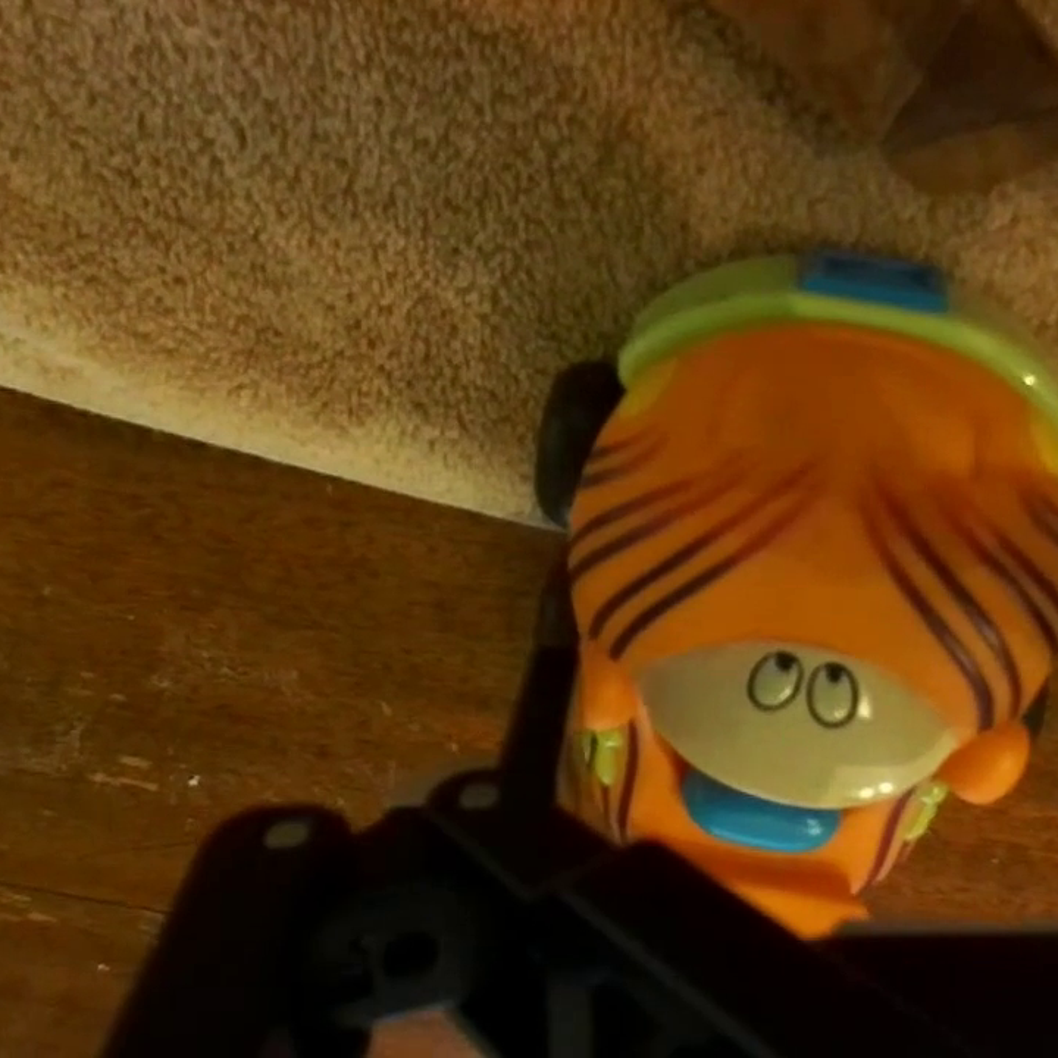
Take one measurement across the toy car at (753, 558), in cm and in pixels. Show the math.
Physical size: about 7.6 cm
Opposite edges: (571, 488), (1051, 673)
Size in pixels = sqrt((1051 - 571)^2 + (673 - 488)^2) = 514 px
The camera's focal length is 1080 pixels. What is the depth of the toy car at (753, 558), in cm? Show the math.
Distance = focal length * physical size / size in pixels = 1080 * 7.6 / 514 = 16.0 cm
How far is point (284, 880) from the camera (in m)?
0.10
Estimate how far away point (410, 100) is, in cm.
17.0
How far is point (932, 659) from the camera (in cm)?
14.9
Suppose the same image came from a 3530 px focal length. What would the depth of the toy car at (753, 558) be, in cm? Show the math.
Distance = focal length * physical size / size in pixels = 3530 * 7.6 / 514 = 52.2 cm
